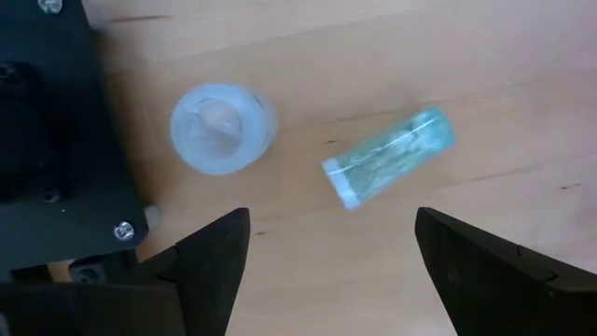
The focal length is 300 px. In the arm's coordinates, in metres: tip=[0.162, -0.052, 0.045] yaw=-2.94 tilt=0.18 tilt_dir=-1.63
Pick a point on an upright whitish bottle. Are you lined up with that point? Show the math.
Upright whitish bottle: at (222, 130)
Going straight down, the gripper lands at: (314, 186)
Error right in the image ≈ -0.037 m
Error up in the image ≈ 0.033 m
Image right, in the arm's axes = (cos(yaw), sin(yaw)) = (cos(-2.94), sin(-2.94)) = (-0.980, -0.200)
Image up, in the arm's axes = (-sin(yaw), cos(yaw)) = (0.200, -0.980)
Move = error right × image right + error up × image up = -0.037 × (-0.980, -0.200) + 0.033 × (0.200, -0.980) = (0.043, -0.025) m
Target = tip + move = (0.162, -0.052) + (0.043, -0.025) = (0.205, -0.077) m
Length of the move = √(0.043² + (-0.025)²) = 0.050 m
Lined up (within 0.02 m)? 0.050 ≥ 0.02, so no
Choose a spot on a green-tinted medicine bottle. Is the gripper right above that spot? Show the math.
Green-tinted medicine bottle: at (387, 156)
Going straight down, the gripper lands at: (314, 186)
Error right in the image ≈ 0.033 m
Error up in the image ≈ 0.019 m
Image right, in the arm's axes = (cos(yaw), sin(yaw)) = (cos(-2.94), sin(-2.94)) = (-0.980, -0.200)
Image up, in the arm's axes = (-sin(yaw), cos(yaw)) = (0.200, -0.980)
Move = error right × image right + error up × image up = 0.033 × (-0.980, -0.200) + 0.019 × (0.200, -0.980) = (-0.029, -0.025) m
Target = tip + move = (0.162, -0.052) + (-0.029, -0.025) = (0.133, -0.077) m
Length of the move = √((-0.029)² + (-0.025)²) = 0.038 m
Lined up (within 0.02 m)? 0.038 ≥ 0.02, so no
